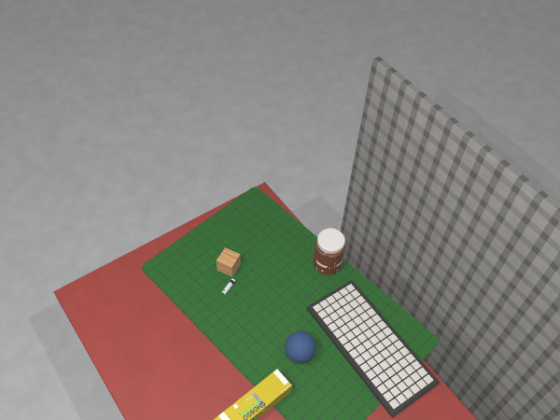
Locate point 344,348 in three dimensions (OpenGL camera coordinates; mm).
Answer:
(141, -302, -1334)

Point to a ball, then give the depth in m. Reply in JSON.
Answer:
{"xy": [300, 346], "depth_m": 1.280}

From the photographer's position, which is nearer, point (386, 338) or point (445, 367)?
point (386, 338)

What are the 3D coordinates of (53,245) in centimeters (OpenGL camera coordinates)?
(-86.3, -13.4, -233.9)

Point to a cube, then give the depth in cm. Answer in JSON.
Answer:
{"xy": [228, 261], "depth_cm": 142.8}

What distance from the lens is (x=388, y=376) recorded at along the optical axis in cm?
129.8

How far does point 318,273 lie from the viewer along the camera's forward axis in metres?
1.46

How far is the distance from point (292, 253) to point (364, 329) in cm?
26.2

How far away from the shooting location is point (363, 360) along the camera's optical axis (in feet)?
4.32

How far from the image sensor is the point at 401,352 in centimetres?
133.0

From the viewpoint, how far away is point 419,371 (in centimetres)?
130.5

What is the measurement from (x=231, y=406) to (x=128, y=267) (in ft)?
1.44

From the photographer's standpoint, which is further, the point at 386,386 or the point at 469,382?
the point at 469,382

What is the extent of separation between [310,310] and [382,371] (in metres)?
0.21

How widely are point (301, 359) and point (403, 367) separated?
8.68 inches

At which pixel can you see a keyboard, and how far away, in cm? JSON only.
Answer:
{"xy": [372, 348], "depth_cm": 133.3}

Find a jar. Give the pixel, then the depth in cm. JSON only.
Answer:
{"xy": [329, 251], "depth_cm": 138.3}

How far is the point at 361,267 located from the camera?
2.16 meters

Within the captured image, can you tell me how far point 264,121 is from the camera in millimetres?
2779

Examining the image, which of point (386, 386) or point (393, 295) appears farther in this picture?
point (393, 295)

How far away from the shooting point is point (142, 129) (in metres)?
2.73
